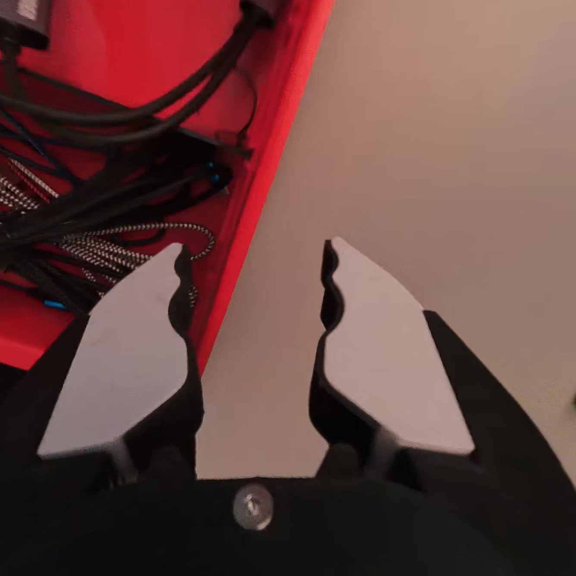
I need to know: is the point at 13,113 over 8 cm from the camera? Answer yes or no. yes
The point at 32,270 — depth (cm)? Estimated at 15.6 cm.
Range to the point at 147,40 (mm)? I'd say 165 mm.
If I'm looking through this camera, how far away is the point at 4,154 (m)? 0.170 m from the camera.
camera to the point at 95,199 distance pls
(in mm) Estimated at 151 mm.
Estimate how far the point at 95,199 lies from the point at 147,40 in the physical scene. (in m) About 0.089 m.
